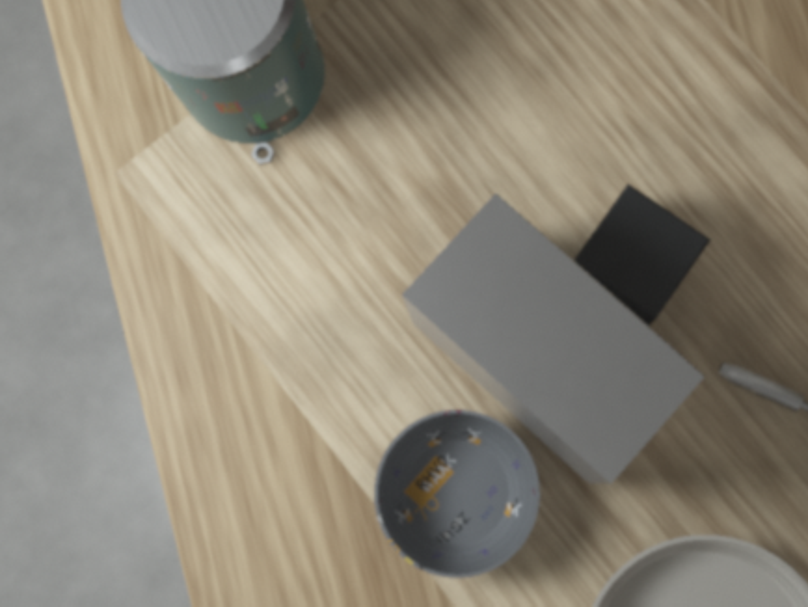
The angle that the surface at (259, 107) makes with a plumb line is 0°.
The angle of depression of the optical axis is 81°.
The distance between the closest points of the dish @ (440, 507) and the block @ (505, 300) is 0.3 inches.
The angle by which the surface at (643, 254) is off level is 0°.
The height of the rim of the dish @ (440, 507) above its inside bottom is 1.1 inches.
